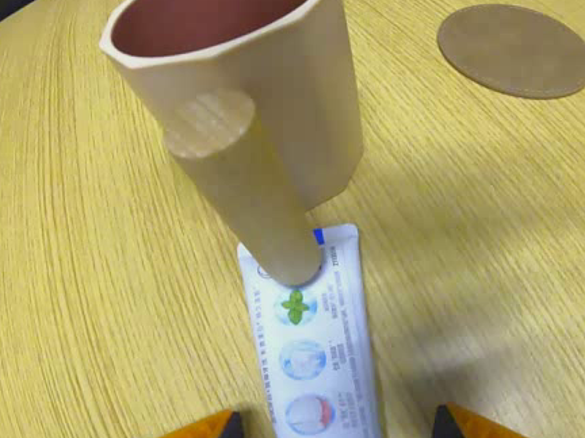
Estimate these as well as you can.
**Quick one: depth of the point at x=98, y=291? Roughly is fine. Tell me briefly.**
Estimated at 18 cm.

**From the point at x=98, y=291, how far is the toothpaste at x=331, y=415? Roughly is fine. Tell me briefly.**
Estimated: 12 cm.

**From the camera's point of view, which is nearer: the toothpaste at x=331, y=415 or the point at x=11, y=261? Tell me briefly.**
The toothpaste at x=331, y=415 is the nearer one.

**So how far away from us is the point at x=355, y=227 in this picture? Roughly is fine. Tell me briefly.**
Somewhere near 16 cm.

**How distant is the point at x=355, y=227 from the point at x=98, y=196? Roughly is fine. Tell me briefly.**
About 13 cm.

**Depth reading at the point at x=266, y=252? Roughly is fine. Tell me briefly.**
I'd estimate 12 cm.

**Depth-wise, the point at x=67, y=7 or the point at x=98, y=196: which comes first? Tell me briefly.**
The point at x=98, y=196 is closer.

